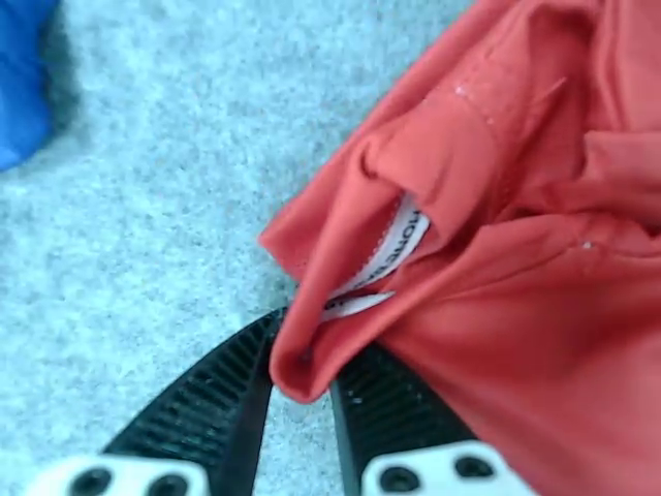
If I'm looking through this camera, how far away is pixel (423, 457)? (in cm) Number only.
7.6

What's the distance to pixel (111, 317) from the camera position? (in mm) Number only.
121

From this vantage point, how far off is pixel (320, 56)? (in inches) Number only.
3.9

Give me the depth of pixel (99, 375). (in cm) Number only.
12.7

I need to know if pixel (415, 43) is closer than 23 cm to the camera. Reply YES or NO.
YES

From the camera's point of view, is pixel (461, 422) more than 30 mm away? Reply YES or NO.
YES

